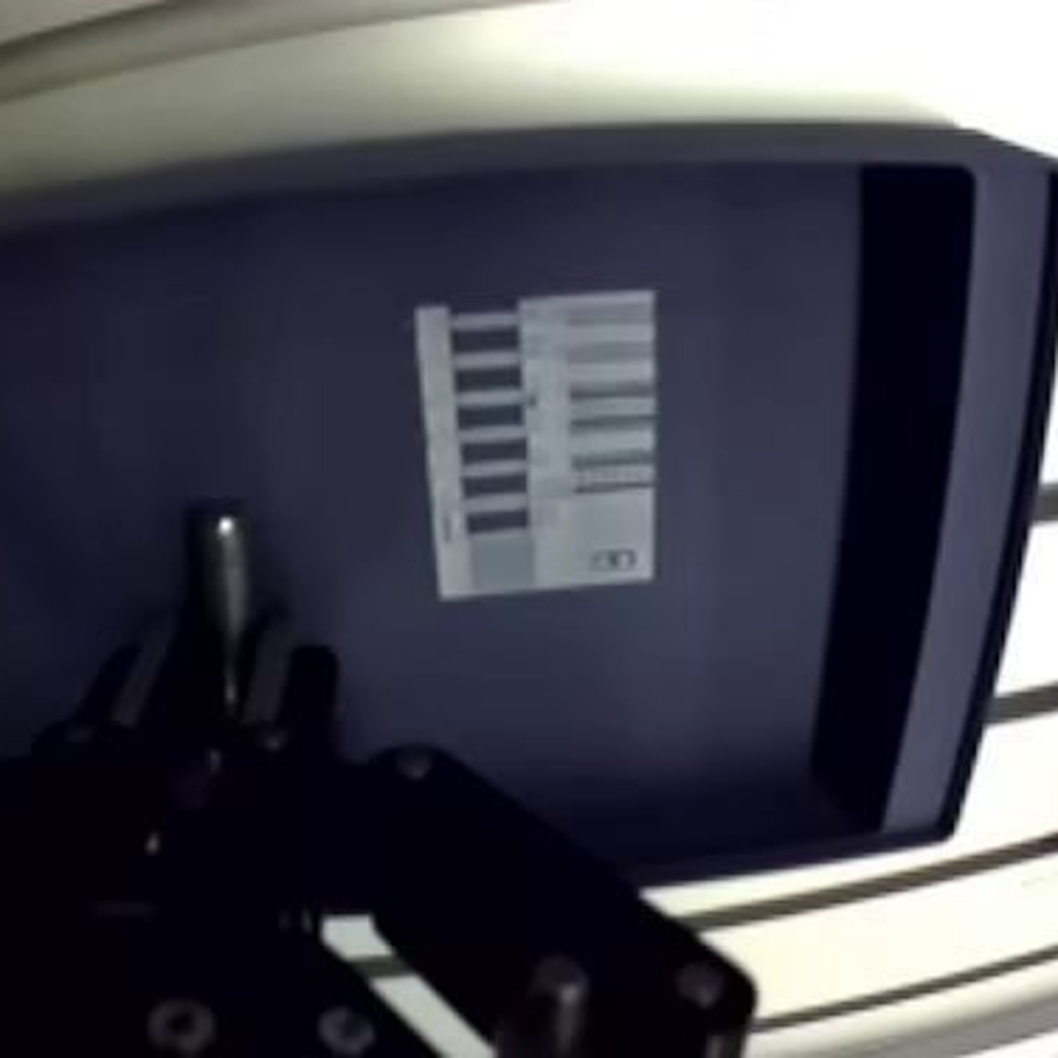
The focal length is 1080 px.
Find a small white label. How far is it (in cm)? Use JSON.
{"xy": [544, 370], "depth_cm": 16.1}
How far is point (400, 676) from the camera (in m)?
0.188
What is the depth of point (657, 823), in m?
0.199
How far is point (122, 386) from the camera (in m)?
0.161
